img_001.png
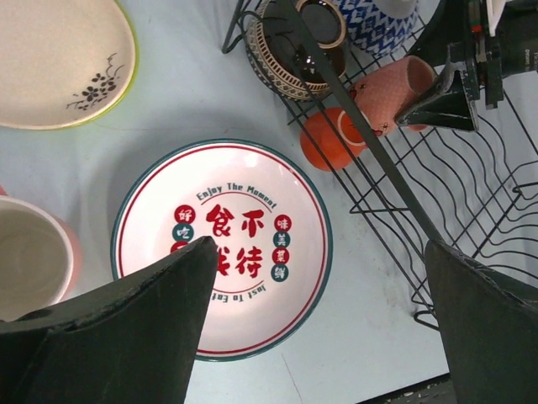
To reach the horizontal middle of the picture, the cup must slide right.
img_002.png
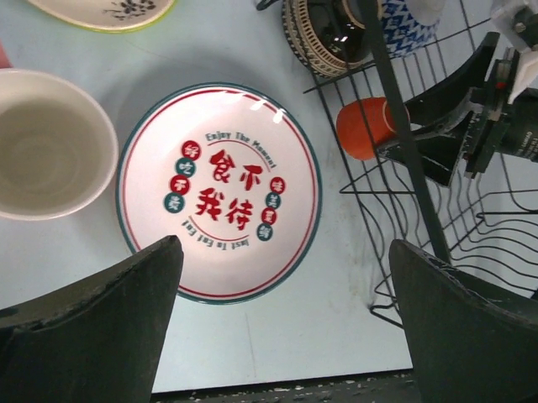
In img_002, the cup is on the left.
